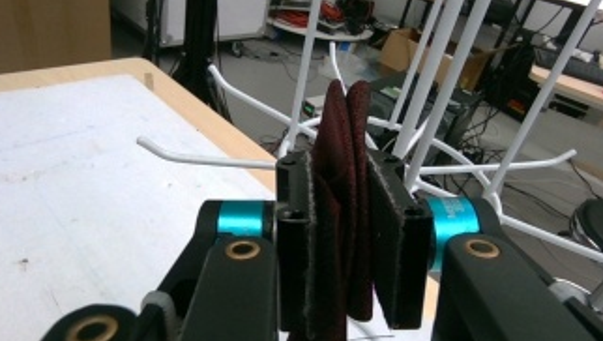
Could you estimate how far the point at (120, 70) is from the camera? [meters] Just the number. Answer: 0.682
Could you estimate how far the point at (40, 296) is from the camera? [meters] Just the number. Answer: 0.313
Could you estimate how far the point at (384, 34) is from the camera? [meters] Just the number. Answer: 3.085
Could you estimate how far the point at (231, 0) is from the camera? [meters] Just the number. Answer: 2.333
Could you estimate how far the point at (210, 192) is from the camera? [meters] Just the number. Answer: 0.455
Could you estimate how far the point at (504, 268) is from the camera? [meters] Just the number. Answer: 0.066
